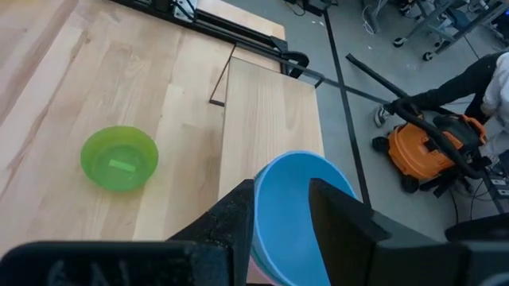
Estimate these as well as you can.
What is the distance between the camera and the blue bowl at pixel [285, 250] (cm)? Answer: It's 31.3 cm away.
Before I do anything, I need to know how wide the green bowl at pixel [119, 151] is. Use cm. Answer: About 11.5 cm.
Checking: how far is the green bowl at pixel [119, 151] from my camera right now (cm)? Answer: I'd say 47.4 cm.
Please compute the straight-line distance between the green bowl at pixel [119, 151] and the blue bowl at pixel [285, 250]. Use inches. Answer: Just about 13.7 in.
